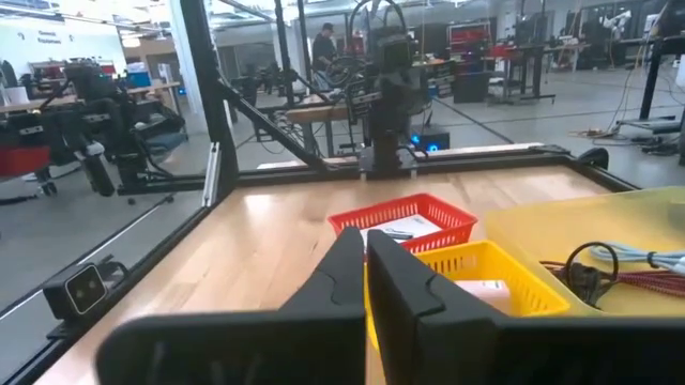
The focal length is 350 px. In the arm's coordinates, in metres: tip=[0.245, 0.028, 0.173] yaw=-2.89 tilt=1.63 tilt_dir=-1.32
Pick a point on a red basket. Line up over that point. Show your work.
Red basket: at (453, 219)
Going straight down, the gripper lands: below the image
Gap right in the image ~ 0.119 m
Gap up in the image ~ 0.314 m
Image right, in the arm's axes = (cos(yaw), sin(yaw)) = (cos(-2.89), sin(-2.89)) = (-0.969, -0.249)
Image up, in the arm's axes = (-sin(yaw), cos(yaw)) = (0.249, -0.969)
Move = gap right * image right + gap up * image up = 0.119 * (-0.969, -0.249) + 0.314 * (0.249, -0.969) = (-0.037, -0.334) m
New position = tip + move = (0.245, 0.028) + (-0.037, -0.334) = (0.208, -0.306) m
Length of the move = sqrt((-0.037)**2 + (-0.334)**2) = 0.336 m
Lined up already (within 0.02 m)? 0.336 >= 0.02, so no
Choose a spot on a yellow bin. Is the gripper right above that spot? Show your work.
Yellow bin: at (474, 261)
Going straight down, the gripper lands: below the image
Gap right in the image ~ 0.114 m
Gap up in the image ~ 0.224 m
Image right, in the arm's axes = (cos(yaw), sin(yaw)) = (cos(-2.89), sin(-2.89)) = (-0.969, -0.249)
Image up, in the arm's axes = (-sin(yaw), cos(yaw)) = (0.249, -0.969)
Move = gap right * image right + gap up * image up = 0.114 * (-0.969, -0.249) + 0.224 * (0.249, -0.969) = (-0.055, -0.245) m
New position = tip + move = (0.245, 0.028) + (-0.055, -0.245) = (0.190, -0.217) m
Length of the move = sqrt((-0.055)**2 + (-0.245)**2) = 0.251 m
Lined up (within 0.02 m)? 0.251 >= 0.02, so no
